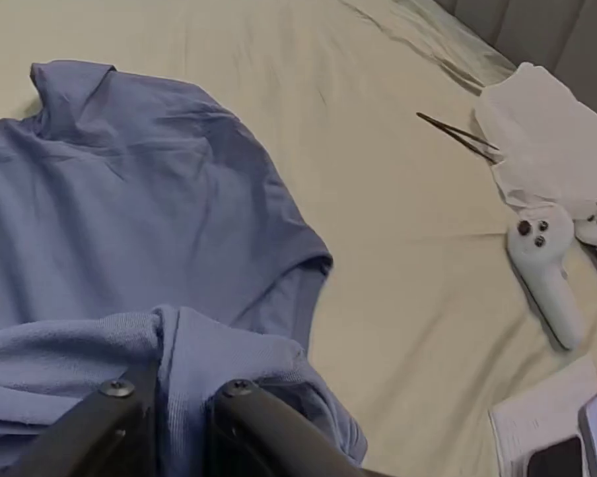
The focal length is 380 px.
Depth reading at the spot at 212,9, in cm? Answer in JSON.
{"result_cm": 52.1}

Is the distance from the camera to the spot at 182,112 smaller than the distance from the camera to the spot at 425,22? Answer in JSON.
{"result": true}

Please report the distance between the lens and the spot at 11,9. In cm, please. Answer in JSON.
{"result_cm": 45.3}

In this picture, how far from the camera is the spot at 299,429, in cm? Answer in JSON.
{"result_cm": 7.3}

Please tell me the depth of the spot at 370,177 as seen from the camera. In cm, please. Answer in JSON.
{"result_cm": 34.6}

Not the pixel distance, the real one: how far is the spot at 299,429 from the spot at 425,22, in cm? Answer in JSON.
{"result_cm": 78.9}

